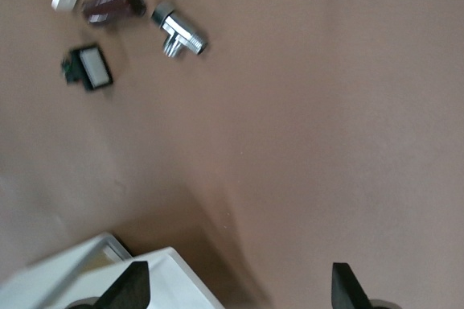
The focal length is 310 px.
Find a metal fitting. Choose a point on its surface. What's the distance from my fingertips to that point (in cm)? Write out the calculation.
Where the fingertips would meet: pixel (240, 279), depth ≈ 16.4 cm
Metal fitting: pixel (182, 35), depth ≈ 31.2 cm
Ahead = object depth − fingertip depth = 31.2 − 16.4 = 14.8 cm
Right of the fingertips ≈ -6.7 cm
Down from the fingertips ≈ -18.9 cm
Distance = √(ahead² + right² + down²) = √(14.8² + (-6.7)² + (-18.9)²) = 24.9 cm
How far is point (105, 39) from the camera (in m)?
0.36
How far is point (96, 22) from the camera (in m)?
0.33
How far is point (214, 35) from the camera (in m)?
0.32
